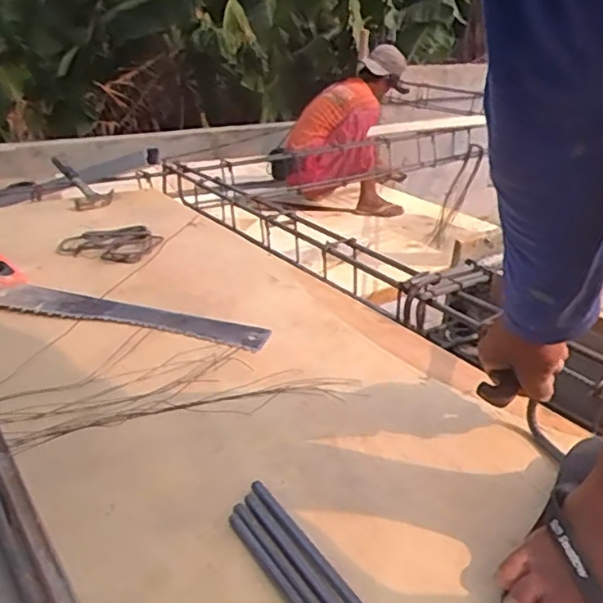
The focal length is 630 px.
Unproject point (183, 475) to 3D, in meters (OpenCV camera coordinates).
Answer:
(-0.110, 0.163, 0.585)

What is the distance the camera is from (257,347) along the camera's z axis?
78.5 centimetres

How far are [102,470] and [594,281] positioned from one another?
18.14 inches

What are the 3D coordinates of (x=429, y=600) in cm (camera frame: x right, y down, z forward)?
(9.9, 23.1, 48.3)

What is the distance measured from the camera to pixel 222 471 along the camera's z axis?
1.951ft

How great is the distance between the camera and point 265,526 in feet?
1.713

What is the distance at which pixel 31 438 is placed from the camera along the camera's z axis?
1.751 ft

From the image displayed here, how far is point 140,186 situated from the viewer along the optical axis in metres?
1.426

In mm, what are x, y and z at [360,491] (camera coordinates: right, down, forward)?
(55, 177, 581)

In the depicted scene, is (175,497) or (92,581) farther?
(175,497)

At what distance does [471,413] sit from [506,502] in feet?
0.450

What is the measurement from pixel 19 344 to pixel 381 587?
553 millimetres

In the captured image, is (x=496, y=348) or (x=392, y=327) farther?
(x=392, y=327)

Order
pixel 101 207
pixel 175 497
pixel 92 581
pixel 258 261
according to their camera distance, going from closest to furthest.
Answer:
pixel 92 581, pixel 175 497, pixel 258 261, pixel 101 207

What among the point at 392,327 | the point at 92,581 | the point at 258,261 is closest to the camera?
the point at 92,581

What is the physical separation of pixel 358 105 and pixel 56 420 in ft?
7.848

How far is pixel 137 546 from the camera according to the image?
49.9cm

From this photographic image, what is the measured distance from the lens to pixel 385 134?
74.21 inches

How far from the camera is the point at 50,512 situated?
0.521 meters

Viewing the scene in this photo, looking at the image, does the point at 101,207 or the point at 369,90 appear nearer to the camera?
the point at 101,207

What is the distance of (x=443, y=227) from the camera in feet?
7.513

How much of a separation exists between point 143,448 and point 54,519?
11.2 centimetres

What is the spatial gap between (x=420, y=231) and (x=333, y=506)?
2.168 m
